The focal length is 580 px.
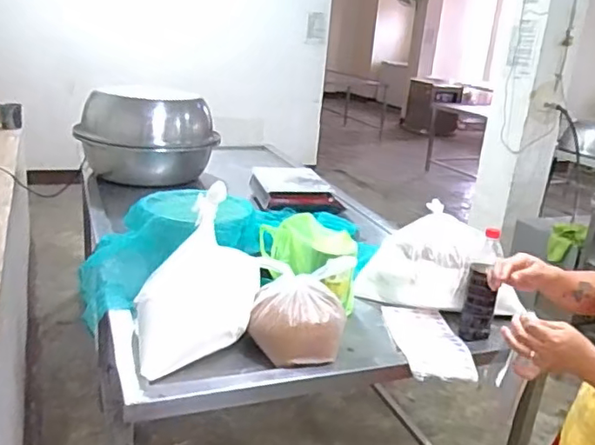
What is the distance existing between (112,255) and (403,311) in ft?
2.630

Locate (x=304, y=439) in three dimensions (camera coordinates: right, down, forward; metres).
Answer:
(0.025, 0.828, 2.210)

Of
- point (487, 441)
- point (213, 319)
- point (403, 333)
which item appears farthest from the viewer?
point (487, 441)

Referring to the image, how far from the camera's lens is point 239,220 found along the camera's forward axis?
160.4 cm

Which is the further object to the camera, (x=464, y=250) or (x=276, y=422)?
(x=276, y=422)

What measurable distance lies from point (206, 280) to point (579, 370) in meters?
0.727

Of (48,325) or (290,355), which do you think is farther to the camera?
(48,325)

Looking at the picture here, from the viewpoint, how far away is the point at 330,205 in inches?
84.40

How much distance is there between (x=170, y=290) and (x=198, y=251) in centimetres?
10.3

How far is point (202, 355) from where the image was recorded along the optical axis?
3.944 feet

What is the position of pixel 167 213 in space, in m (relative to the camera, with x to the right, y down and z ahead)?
(-0.354, -0.025, 1.576)

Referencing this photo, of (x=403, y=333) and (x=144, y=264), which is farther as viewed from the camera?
(x=144, y=264)

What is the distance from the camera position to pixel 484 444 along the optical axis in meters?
2.200

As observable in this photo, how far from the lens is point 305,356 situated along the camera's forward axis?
47.77 inches

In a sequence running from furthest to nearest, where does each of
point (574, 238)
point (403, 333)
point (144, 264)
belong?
1. point (574, 238)
2. point (144, 264)
3. point (403, 333)

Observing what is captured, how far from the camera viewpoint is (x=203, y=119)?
2400 millimetres

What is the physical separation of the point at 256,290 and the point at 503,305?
2.084 feet

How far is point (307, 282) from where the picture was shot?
1.297m

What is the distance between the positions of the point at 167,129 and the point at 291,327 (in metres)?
1.384

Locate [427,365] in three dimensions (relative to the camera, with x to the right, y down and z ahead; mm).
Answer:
(282, 310, 1256)

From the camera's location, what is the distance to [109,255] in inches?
62.27

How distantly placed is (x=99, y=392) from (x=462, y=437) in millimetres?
1384

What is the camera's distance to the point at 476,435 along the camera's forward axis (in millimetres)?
2260
